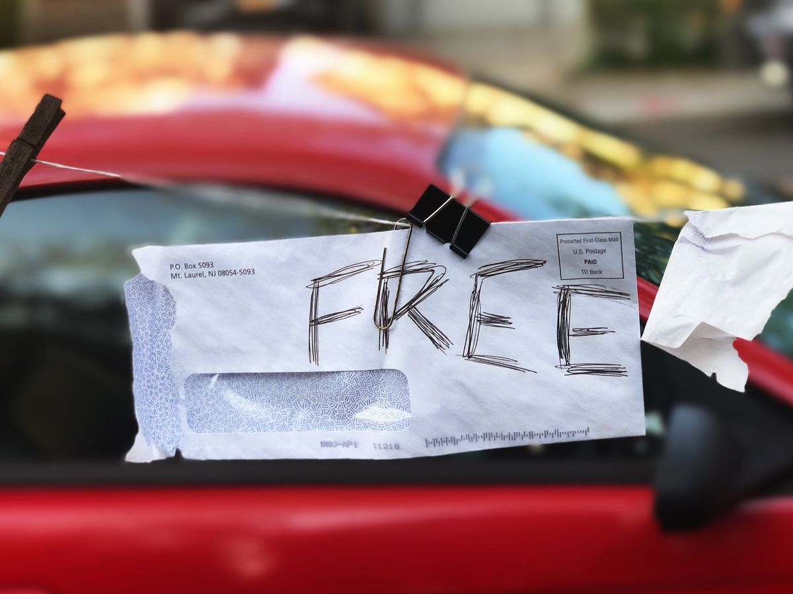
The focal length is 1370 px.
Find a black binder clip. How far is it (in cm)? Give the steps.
Position in the image: (448, 221)
Edges: (419, 200), (478, 240)
Span in the image = sqrt((478 - 419)^2 + (240 - 200)^2) = 71 px
True span ≈ 3.2 cm
Depth = focal length * true span / span in the image = 1370 * 3.2 / 71 = 61.7 cm
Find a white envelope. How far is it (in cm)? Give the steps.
Position in the image: (404, 377)
Edges: (134, 357), (638, 330)
Span in the image = sqrt((638 - 134)^2 + (357 - 330)^2) = 505 px
True span ≈ 23.0 cm
Depth = focal length * true span / span in the image = 1370 * 23.0 / 505 = 62.4 cm
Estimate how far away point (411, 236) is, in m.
0.615
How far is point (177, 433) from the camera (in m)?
0.659
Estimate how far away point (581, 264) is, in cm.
61.2
